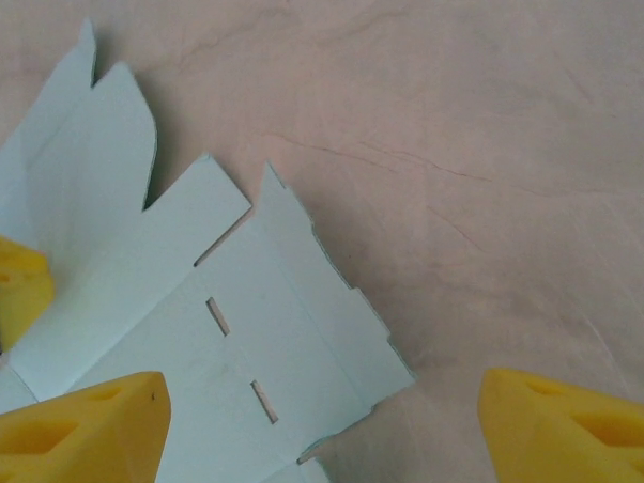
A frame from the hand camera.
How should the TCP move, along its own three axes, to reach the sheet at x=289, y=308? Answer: It's 0.5 in to the left, 1.5 in down and 3.3 in forward.
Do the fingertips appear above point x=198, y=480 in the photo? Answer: Yes.
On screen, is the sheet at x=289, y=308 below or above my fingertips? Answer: The sheet at x=289, y=308 appears above the fingertips in the image.
